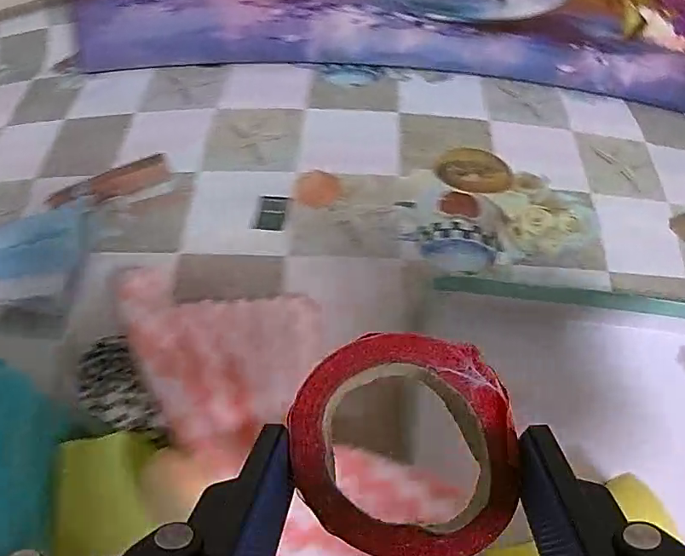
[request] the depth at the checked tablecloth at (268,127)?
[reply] around 14.1 inches
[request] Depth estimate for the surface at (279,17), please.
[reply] around 14.4 inches
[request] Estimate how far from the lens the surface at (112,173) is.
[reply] around 13.4 inches
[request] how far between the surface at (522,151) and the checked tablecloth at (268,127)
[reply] around 7.1 inches
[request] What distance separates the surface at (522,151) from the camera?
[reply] around 13.8 inches
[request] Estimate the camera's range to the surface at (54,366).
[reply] around 10.7 inches
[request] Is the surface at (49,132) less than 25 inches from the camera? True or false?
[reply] true
